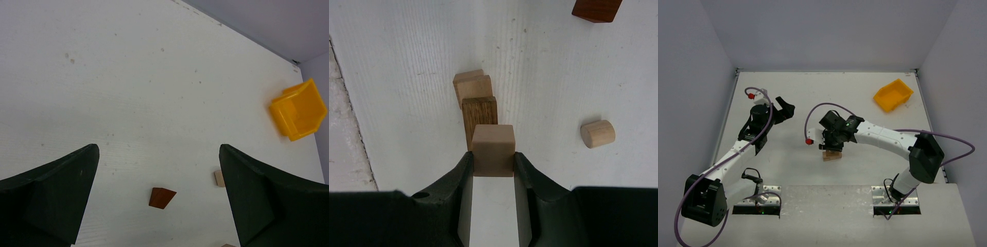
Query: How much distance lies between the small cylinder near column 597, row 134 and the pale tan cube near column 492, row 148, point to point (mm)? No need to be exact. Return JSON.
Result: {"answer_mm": 156}
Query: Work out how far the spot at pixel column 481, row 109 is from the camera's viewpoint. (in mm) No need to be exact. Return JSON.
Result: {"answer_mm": 172}
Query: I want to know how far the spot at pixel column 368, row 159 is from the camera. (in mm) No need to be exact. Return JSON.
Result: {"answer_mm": 246}
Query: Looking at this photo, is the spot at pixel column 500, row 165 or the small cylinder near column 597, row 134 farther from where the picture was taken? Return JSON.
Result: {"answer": "small cylinder near column 597, row 134"}
